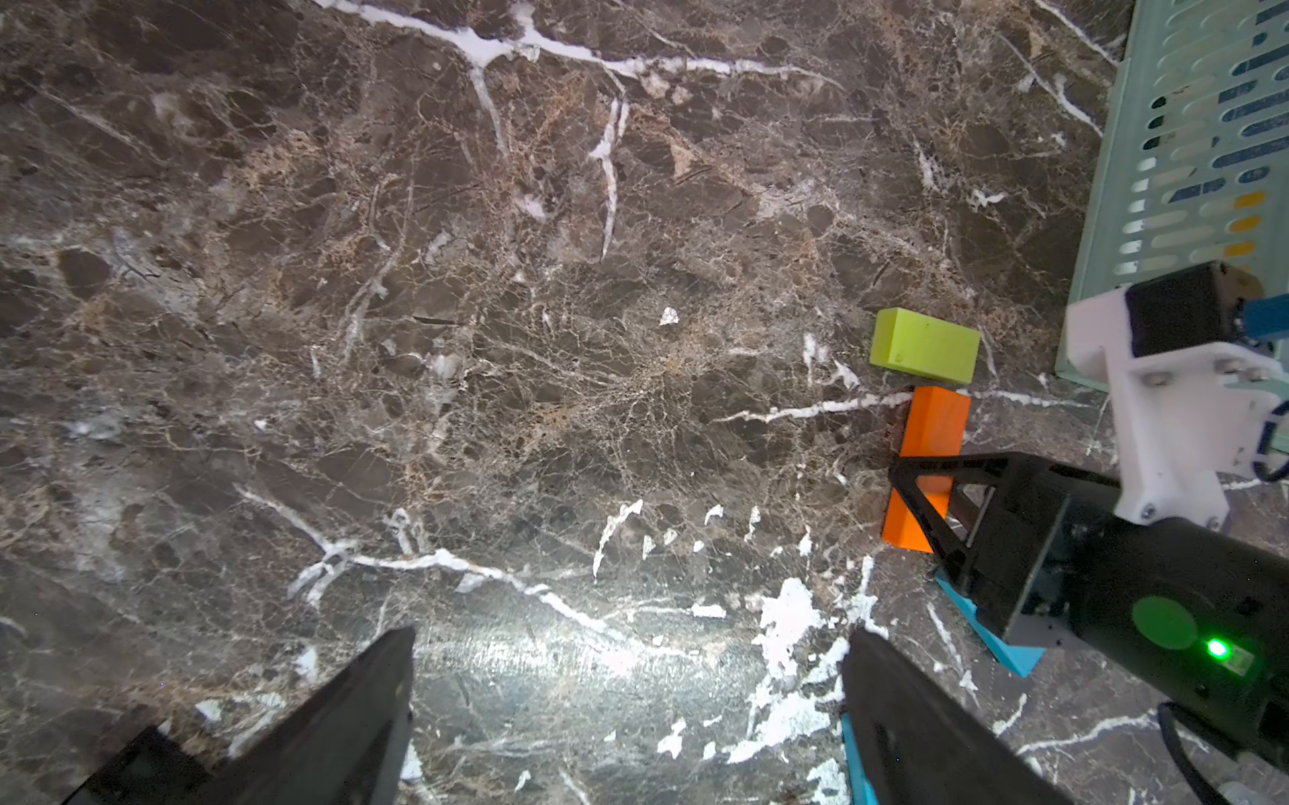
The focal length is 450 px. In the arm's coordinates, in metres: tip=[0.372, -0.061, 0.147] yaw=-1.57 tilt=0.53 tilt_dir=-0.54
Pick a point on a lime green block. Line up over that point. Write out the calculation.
Lime green block: at (920, 345)
Going straight down, the gripper lands at: (552, 504)
Error right in the picture ≈ 0.204 m
Error up in the picture ≈ 0.076 m
Picture right, in the arm's axes = (cos(yaw), sin(yaw)) = (cos(-1.57), sin(-1.57)) = (0.001, -1.000)
Picture up, in the arm's axes = (-sin(yaw), cos(yaw)) = (1.000, 0.001)
Move = error right * picture right + error up * picture up = 0.204 * (0.001, -1.000) + 0.076 * (1.000, 0.001) = (0.076, -0.204) m
New position = tip + move = (0.372, -0.061) + (0.076, -0.204) = (0.448, -0.265) m
Length of the move = sqrt(0.076^2 + (-0.204)^2) = 0.218 m
Lined up before the move (within 0.02 m)? 0.218 >= 0.02, so no
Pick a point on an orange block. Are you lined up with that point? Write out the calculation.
Orange block: at (937, 417)
Going straight down, the gripper lands at: (552, 504)
Error right in the picture ≈ 0.217 m
Error up in the picture ≈ 0.038 m
Picture right, in the arm's axes = (cos(yaw), sin(yaw)) = (cos(-1.57), sin(-1.57)) = (0.001, -1.000)
Picture up, in the arm's axes = (-sin(yaw), cos(yaw)) = (1.000, 0.001)
Move = error right * picture right + error up * picture up = 0.217 * (0.001, -1.000) + 0.038 * (1.000, 0.001) = (0.038, -0.217) m
New position = tip + move = (0.372, -0.061) + (0.038, -0.217) = (0.410, -0.278) m
Length of the move = sqrt(0.038^2 + (-0.217)^2) = 0.220 m
Lined up (within 0.02 m)? 0.220 >= 0.02, so no
